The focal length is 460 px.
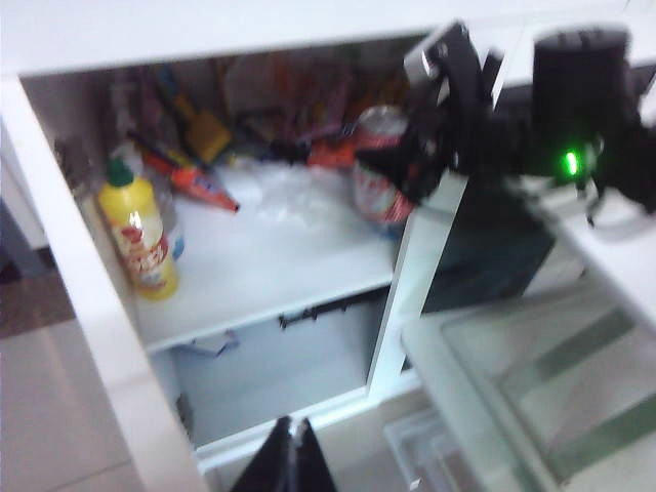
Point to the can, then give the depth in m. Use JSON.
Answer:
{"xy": [380, 186], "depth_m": 0.468}

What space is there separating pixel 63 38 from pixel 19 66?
3.6 cm

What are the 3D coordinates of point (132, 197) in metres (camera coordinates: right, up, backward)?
(-0.237, 0.058, -0.542)

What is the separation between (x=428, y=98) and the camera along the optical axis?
0.404 meters

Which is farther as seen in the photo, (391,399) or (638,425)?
(391,399)

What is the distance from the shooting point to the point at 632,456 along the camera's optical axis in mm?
662

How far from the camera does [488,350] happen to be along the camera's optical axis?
2.555 feet

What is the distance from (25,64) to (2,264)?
1.179 m

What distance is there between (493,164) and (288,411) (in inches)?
29.97

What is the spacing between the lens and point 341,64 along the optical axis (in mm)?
879

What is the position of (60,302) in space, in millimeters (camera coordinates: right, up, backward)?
(-730, -148, -1238)

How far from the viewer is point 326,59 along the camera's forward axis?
2.962 feet

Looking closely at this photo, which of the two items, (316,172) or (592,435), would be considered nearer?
(592,435)

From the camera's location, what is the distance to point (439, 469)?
98.9 cm

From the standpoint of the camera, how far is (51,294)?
4.116ft

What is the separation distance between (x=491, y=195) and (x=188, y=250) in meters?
0.470

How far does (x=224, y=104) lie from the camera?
3.078 ft

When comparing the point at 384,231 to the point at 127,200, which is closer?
the point at 127,200
